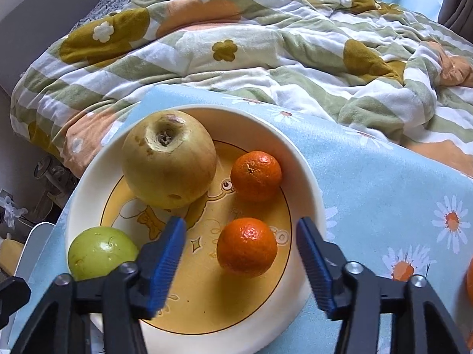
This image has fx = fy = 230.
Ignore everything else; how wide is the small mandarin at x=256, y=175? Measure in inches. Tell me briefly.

About 1.4 in.

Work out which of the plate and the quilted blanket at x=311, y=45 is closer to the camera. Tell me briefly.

The plate is closer.

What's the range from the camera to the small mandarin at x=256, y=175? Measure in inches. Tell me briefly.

Around 6.0 in.

